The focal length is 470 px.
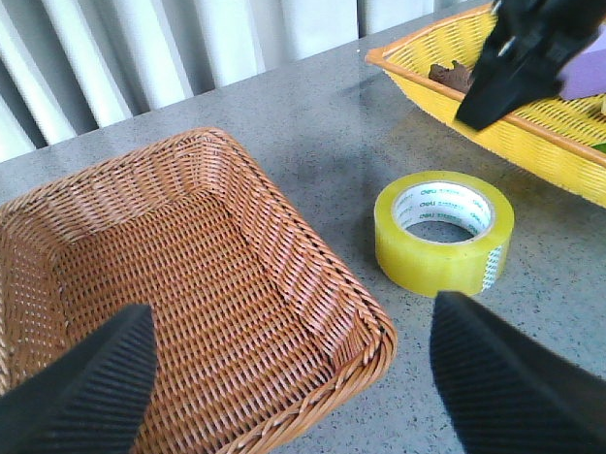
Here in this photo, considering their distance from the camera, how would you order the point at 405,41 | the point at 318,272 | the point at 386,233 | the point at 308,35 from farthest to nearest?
the point at 308,35 > the point at 405,41 > the point at 386,233 > the point at 318,272

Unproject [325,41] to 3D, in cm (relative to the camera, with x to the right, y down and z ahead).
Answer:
(3.5, -29.6, 74.7)

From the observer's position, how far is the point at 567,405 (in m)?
0.068

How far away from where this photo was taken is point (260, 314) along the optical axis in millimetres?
387

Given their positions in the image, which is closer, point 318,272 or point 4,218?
point 318,272

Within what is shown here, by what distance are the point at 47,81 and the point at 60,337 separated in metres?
0.386

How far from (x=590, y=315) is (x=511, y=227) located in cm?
8.5

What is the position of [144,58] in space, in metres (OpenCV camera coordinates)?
(-0.217, -0.231, 0.649)

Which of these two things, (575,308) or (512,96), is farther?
(575,308)

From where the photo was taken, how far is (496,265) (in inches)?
14.97

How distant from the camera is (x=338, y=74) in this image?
69.6cm

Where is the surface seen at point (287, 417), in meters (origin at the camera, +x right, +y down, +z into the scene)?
(-0.009, 0.105, 0.270)

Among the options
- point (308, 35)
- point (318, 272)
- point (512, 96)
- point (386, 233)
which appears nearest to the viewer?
point (512, 96)

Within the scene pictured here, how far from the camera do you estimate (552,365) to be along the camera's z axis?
78 millimetres

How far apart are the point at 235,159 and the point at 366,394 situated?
0.246 meters

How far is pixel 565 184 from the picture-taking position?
1.429 ft

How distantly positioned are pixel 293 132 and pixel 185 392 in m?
0.356

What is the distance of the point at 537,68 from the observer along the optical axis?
30.0 cm

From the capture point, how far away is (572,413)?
0.067 m

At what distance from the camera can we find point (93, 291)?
1.406 feet

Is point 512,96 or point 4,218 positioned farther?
point 4,218

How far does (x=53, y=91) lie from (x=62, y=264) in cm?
29.4

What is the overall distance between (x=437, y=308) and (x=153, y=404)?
29.0 centimetres
